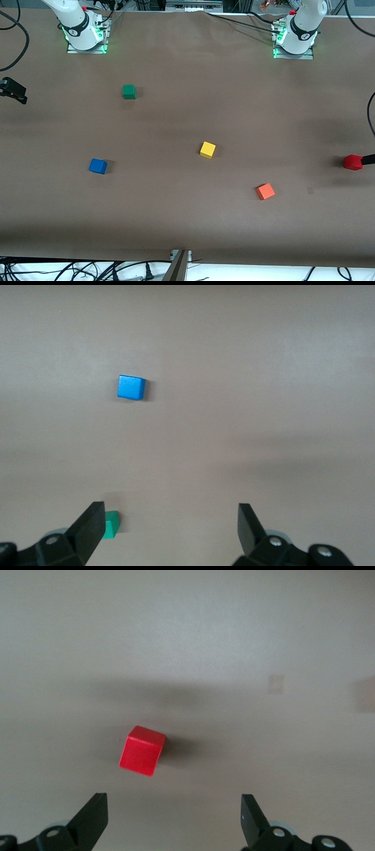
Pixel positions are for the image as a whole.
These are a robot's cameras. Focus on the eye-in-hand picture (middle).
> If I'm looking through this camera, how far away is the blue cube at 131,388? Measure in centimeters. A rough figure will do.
approximately 50 cm
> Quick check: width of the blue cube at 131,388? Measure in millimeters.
approximately 60 mm
